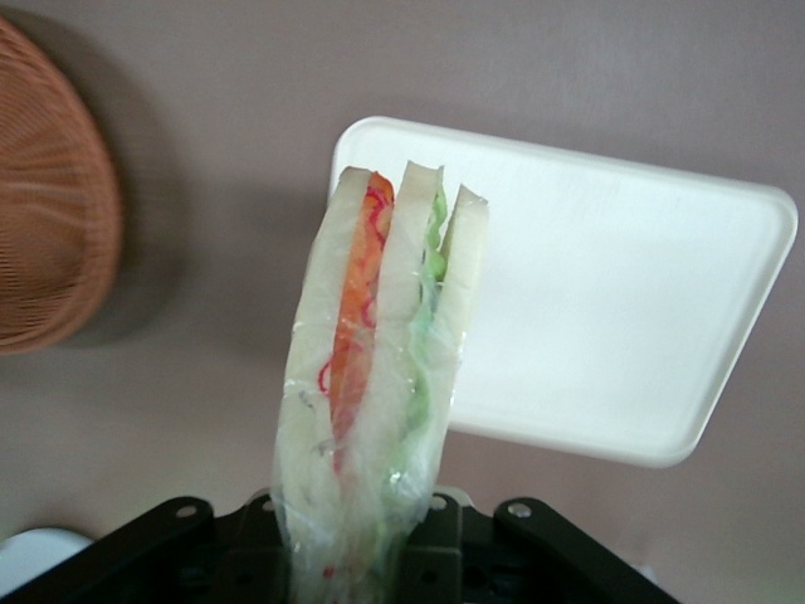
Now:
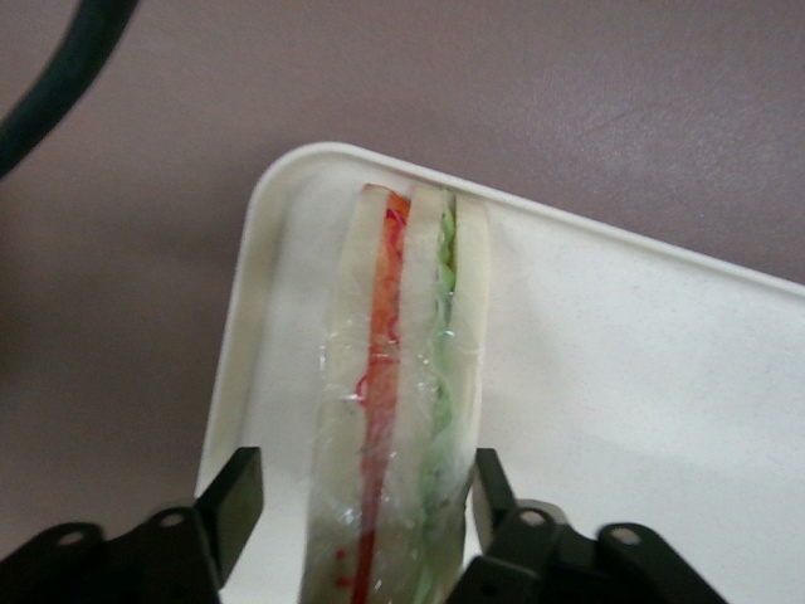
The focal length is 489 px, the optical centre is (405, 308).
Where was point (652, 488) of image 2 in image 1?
[541, 272]
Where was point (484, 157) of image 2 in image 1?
[442, 119]
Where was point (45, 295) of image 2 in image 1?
[217, 219]
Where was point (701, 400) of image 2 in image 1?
[556, 224]
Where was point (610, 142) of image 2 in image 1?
[499, 106]
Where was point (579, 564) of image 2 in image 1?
on the gripper
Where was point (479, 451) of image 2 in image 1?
on the gripper
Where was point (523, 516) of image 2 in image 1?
on the gripper
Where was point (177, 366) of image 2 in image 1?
[295, 248]
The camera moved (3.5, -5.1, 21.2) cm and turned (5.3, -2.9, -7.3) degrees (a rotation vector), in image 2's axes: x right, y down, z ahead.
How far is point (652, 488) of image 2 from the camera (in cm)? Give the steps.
In image 1: (541, 272)
Lens distortion: small
Corrected for the turn = (541, 272) rotated by (-5.3, 2.9, 7.3) degrees = (569, 336)
Parallax in y = 336 - 488 = -152 px
Pixels from centre = 336 - 308 = 28 px
Depth = (focal length × move down - pixels from centre × move ahead) / parallax = (489 × (-5.1) - 28 × 21.2) / (-152) = (-2493.9 - 593.6) / (-152) = -3087.5 / (-152) = 20.3 cm
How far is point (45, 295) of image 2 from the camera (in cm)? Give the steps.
In image 1: (217, 219)
Lens distortion: small
Corrected for the turn = (217, 219) rotated by (-5.3, 2.9, 7.3) degrees = (257, 245)
Parallax in x = 257 - 45 = 212 px
Pixels from centre = 257 - 405 = -148 px
Depth = (focal length × move right - pixels from centre × move ahead) / parallax = (489 × 3.5 - (-148) × 21.2) / 212 = (1711.5 - (-3137.6)) / 212 = 4849.1 / 212 = 22.9 cm
